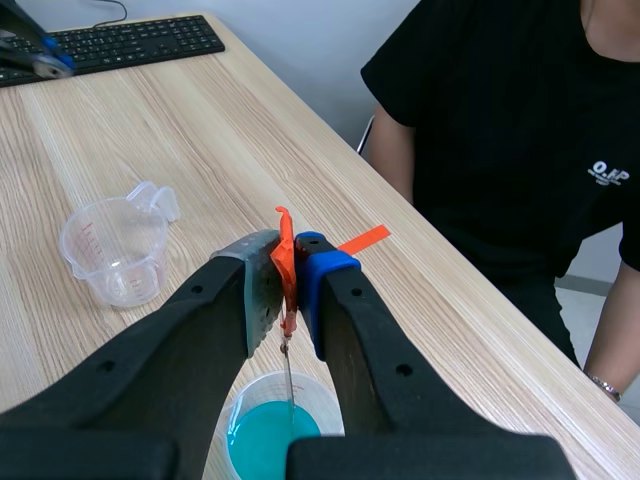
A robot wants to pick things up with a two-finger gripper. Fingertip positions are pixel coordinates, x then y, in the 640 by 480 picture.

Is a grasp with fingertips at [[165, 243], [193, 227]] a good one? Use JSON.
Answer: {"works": false, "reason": "finger_hits_object"}

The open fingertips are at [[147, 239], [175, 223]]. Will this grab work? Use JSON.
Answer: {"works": true}

